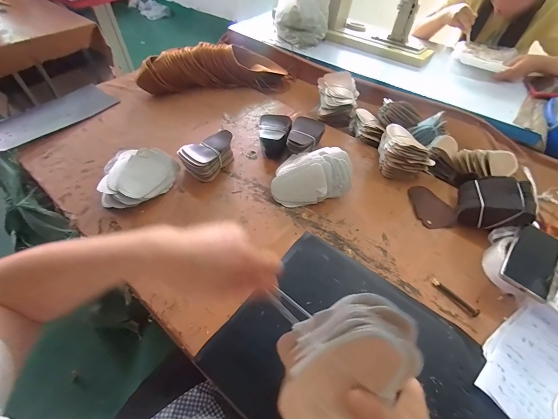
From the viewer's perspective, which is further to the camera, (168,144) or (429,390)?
(168,144)

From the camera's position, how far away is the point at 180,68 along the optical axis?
910mm

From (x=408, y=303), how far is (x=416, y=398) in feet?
0.67

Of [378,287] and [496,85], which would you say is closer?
[378,287]

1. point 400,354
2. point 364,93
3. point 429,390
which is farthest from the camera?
point 364,93

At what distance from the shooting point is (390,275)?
0.53m

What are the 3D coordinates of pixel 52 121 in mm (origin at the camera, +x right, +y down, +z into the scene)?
(-655, -254, 768)

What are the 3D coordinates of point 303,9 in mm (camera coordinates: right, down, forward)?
(90, -729, 959)

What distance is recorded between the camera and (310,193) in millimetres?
612

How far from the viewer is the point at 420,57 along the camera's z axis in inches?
39.20

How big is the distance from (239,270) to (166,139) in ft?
1.95

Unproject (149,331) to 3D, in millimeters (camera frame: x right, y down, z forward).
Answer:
(-536, 502, 1114)

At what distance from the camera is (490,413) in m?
0.39

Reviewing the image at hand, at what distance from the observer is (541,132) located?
2.486ft

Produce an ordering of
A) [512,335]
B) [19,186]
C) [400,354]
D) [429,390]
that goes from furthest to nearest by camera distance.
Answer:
1. [19,186]
2. [512,335]
3. [429,390]
4. [400,354]

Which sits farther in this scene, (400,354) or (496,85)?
(496,85)

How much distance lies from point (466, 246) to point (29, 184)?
103.6 cm

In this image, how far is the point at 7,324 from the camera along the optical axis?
0.28 m

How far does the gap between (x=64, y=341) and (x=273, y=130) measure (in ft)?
3.39

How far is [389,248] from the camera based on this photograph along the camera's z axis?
0.57 metres

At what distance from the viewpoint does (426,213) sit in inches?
24.89

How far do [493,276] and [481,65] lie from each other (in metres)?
0.81

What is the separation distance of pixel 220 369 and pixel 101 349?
695 mm
